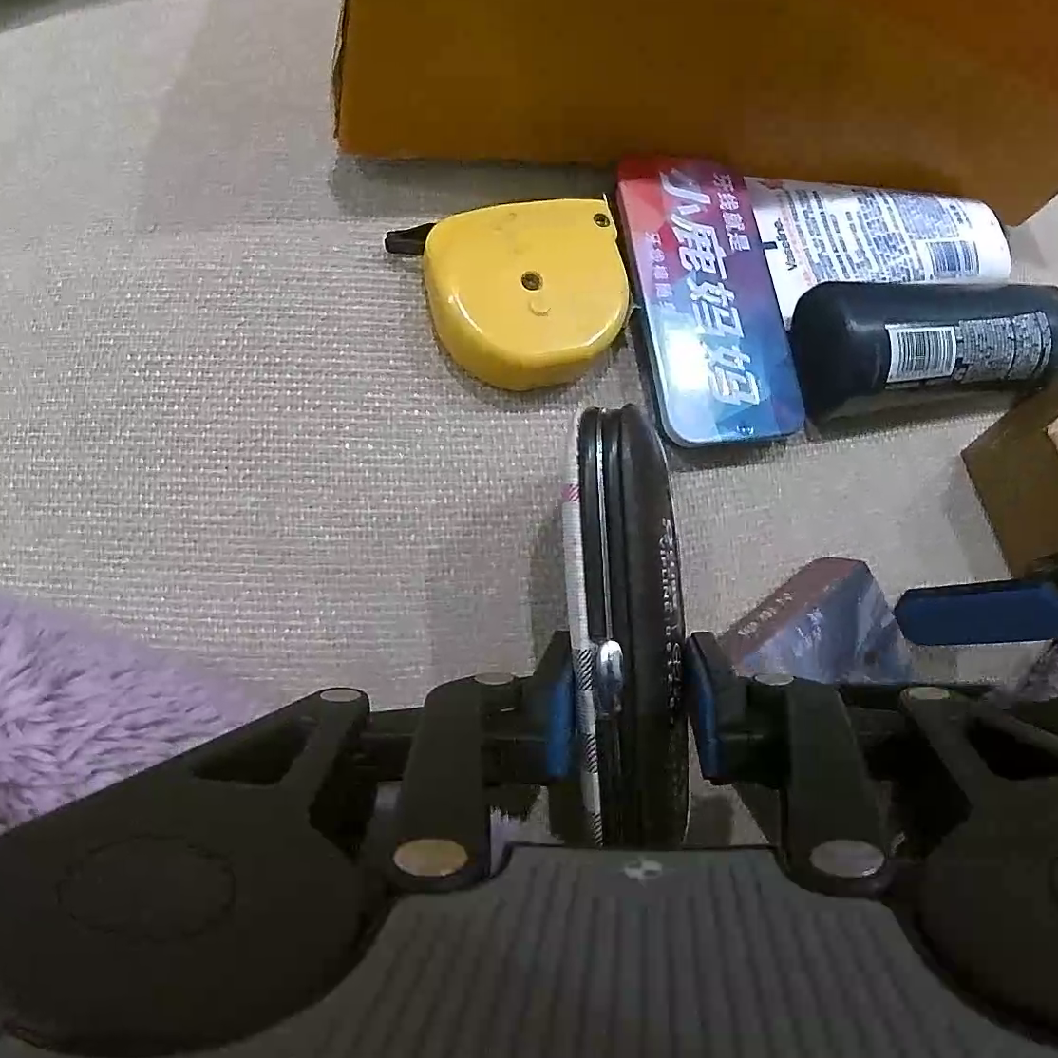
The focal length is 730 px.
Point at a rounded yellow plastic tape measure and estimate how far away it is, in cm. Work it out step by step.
Position in the image: (524, 293)
Endpoints: (429, 313), (627, 278)
Apparent size = sqrt((627 - 429)^2 + (313 - 278)^2) = 201 px
True size: about 5.7 cm
Distance = focal length * true size / apparent size = 730 * 5.7 / 201 = 20.7 cm
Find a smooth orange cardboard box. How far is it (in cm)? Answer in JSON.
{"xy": [733, 9], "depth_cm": 15.9}
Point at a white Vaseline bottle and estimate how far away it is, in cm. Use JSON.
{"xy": [895, 227], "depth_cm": 23.8}
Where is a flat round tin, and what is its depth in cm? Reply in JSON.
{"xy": [628, 608], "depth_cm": 13.8}
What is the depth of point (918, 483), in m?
0.24
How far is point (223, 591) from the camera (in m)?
0.16
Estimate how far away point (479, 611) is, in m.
0.17
